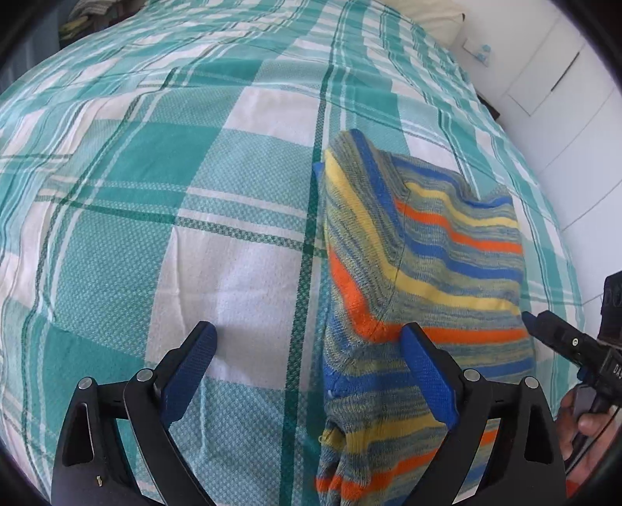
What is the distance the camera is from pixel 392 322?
109 mm

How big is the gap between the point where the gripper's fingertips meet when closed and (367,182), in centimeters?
8.6

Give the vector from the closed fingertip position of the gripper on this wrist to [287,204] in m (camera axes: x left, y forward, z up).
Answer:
(0.012, 0.009, 0.066)

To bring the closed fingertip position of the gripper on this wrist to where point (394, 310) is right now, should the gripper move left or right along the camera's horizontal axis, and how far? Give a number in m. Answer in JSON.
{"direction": "right", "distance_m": 0.043}

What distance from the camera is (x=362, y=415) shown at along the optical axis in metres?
0.086

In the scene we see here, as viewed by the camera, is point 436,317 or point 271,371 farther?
point 436,317

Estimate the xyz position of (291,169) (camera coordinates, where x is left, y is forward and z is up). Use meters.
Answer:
(0.011, 0.153, 0.059)

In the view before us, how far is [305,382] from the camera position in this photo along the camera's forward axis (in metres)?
0.103

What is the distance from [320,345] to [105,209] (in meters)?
0.149

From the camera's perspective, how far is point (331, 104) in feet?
0.667

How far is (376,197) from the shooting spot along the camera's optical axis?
0.131 metres

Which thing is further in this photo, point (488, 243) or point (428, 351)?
point (488, 243)

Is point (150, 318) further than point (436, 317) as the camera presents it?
No

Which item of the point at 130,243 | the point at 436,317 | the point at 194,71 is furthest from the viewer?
the point at 194,71

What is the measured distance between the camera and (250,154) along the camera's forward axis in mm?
151

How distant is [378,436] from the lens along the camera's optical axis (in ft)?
0.284

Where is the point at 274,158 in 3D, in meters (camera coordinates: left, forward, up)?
(0.023, 0.154, 0.068)

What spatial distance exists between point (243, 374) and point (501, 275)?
18.9 cm

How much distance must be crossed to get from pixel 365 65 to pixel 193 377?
49.8cm

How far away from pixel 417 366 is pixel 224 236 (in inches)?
4.43

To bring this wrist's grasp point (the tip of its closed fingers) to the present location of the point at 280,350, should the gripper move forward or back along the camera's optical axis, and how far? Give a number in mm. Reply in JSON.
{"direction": "back", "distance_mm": 23}

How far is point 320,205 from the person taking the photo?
14.6cm

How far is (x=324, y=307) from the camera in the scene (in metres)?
0.121

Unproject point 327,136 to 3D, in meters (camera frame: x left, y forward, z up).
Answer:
(-0.017, 0.182, 0.101)

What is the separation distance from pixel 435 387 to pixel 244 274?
9.9 cm

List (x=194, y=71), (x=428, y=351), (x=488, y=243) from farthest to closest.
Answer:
1. (x=194, y=71)
2. (x=488, y=243)
3. (x=428, y=351)

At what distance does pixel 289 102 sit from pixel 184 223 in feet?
0.492
